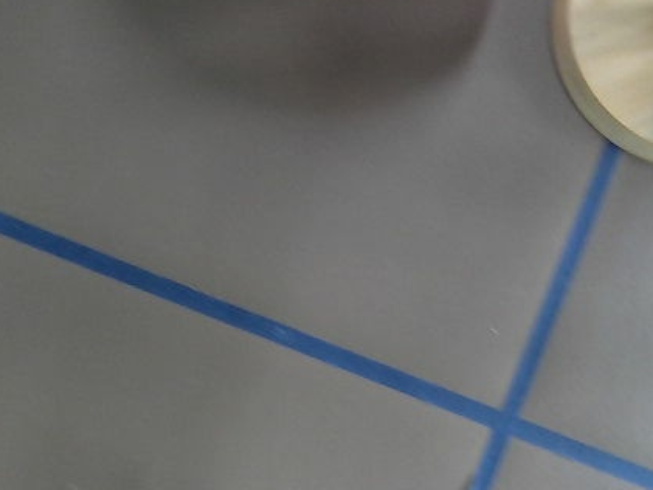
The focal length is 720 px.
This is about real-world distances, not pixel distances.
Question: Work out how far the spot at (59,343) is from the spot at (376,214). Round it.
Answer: 16 cm

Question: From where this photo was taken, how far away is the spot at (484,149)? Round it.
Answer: 37 cm

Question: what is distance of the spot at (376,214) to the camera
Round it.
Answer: 36 cm

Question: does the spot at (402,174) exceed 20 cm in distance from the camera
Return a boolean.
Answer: true

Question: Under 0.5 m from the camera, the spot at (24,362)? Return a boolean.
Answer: true

